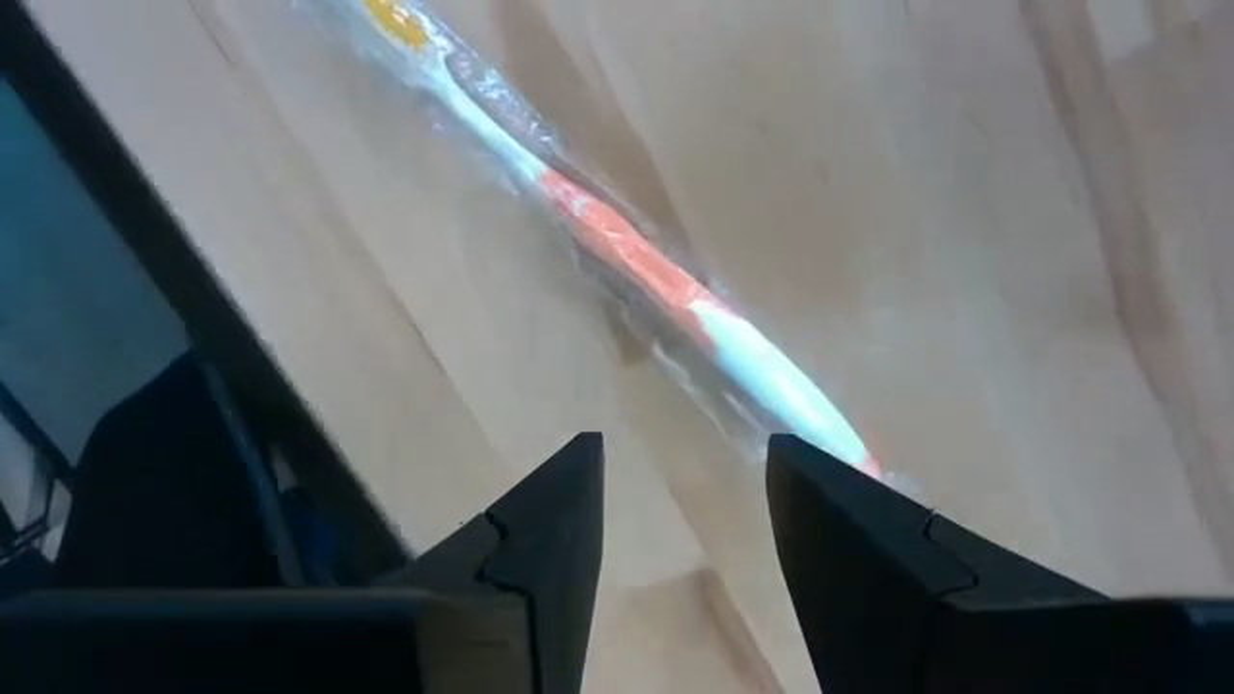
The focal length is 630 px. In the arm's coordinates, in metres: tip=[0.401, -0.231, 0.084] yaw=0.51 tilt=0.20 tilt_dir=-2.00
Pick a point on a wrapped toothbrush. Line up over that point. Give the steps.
Wrapped toothbrush: pixel (637, 270)
Going straight down, the gripper lands at: (702, 307)
Gap right in the image ≈ -0.018 m
Gap up in the image ≈ 0.009 m
Image right, in the arm's axes = (cos(yaw), sin(yaw)) = (cos(0.51), sin(0.51)) = (0.873, 0.488)
Image up, in the arm's axes = (-sin(yaw), cos(yaw)) = (-0.488, 0.873)
Move = gap right × image right + gap up × image up = -0.018 × (0.873, 0.488) + 0.009 × (-0.488, 0.873) = (-0.020, -0.001) m
Goal = tip + move = (0.401, -0.231) + (-0.020, -0.001) = (0.381, -0.232) m
Length of the move = √((-0.020)² + (-0.001)²) = 0.02002 m
Lined up before the move (within 0.02 m)? 0.02002 ≥ 0.02, so no
